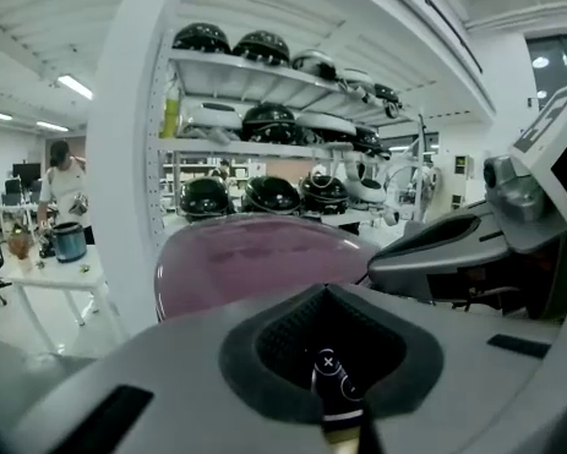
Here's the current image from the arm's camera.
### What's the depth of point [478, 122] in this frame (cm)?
roughly 219.7 cm

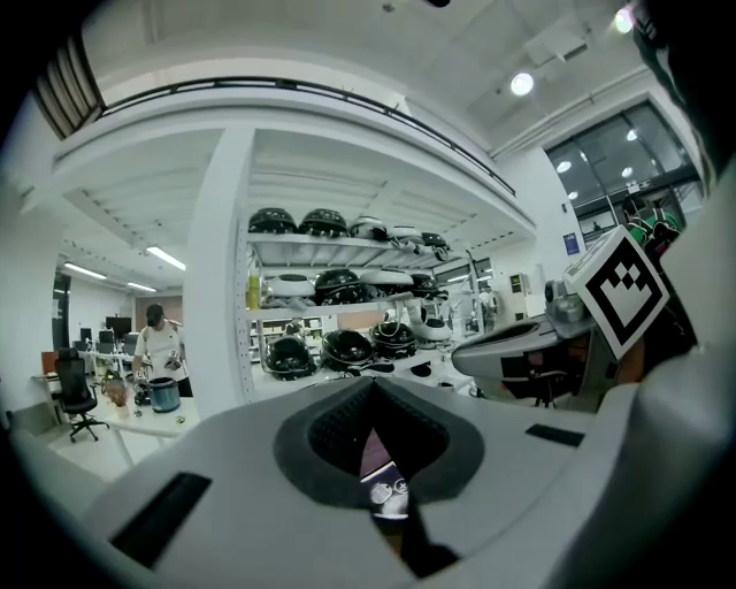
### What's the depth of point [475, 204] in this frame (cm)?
roughly 196.5 cm

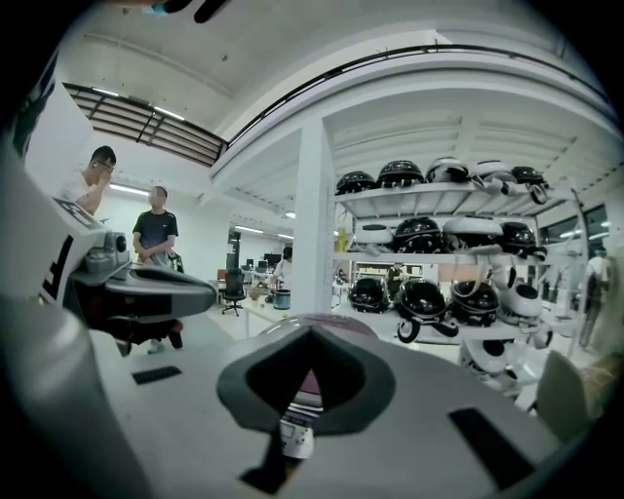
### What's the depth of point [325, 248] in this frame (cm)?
roughly 104.2 cm

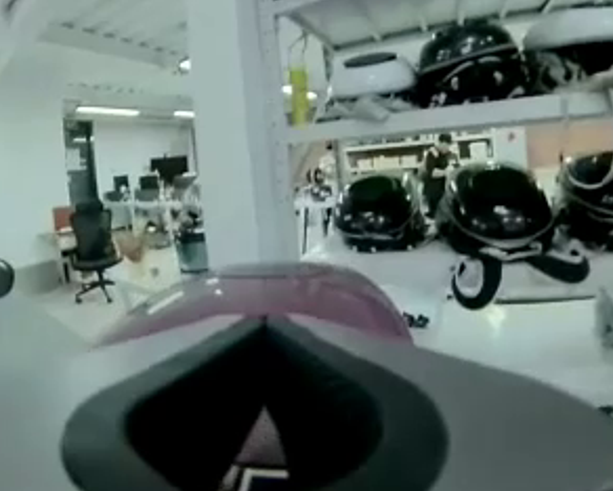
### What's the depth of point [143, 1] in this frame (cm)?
roughly 193.1 cm

